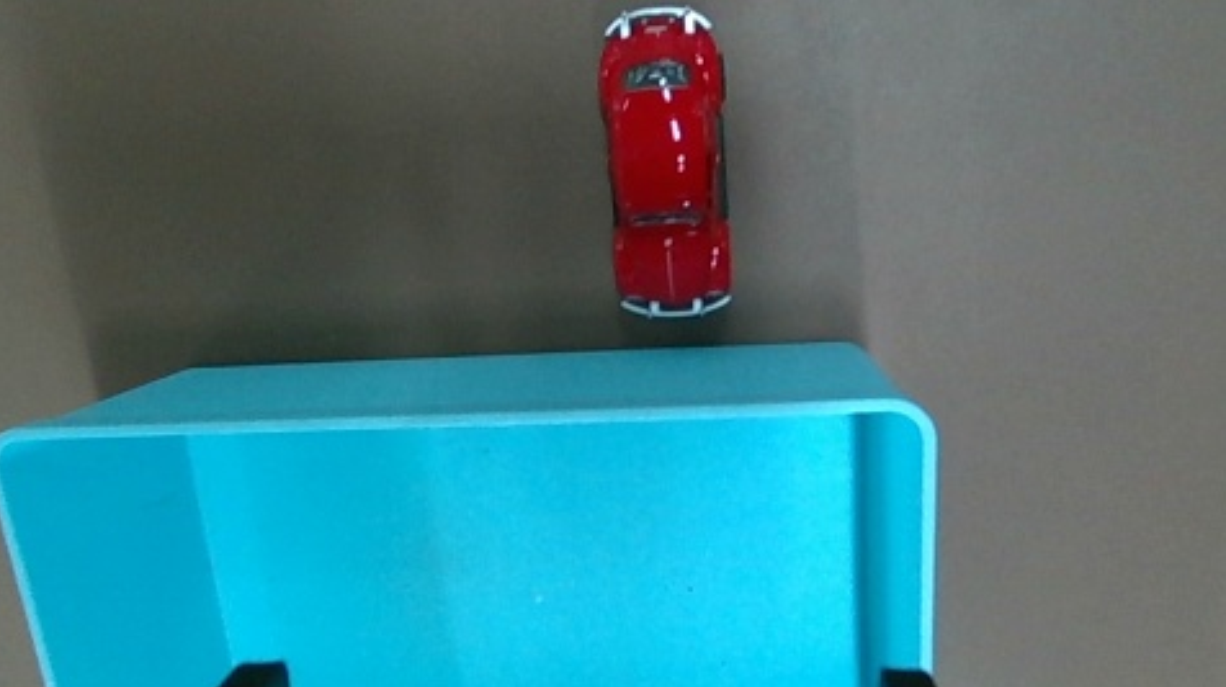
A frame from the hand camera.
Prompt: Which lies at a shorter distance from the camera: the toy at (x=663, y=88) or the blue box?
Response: toy

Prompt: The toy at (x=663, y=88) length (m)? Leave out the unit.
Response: 0.116

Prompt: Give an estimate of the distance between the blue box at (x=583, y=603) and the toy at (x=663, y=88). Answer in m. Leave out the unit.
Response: 0.231

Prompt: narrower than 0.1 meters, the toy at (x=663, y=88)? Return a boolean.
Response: true

